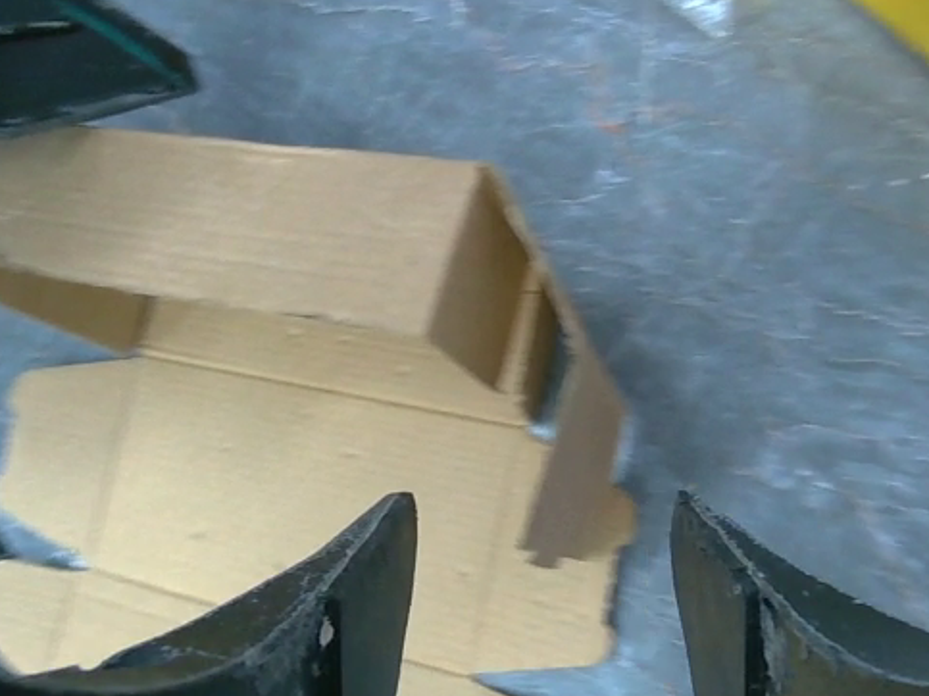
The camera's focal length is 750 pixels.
Is the box near (x=156, y=243) to your left, gripper-wise?
A) No
B) Yes
=> B
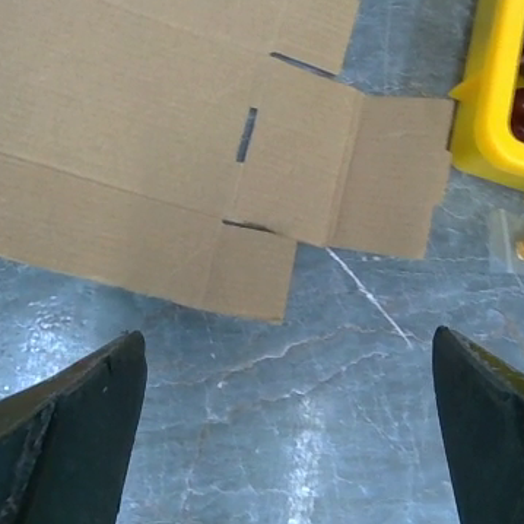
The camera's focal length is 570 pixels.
Is the cardboard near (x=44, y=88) to your left, gripper-wise?
A) Yes
B) No
=> A
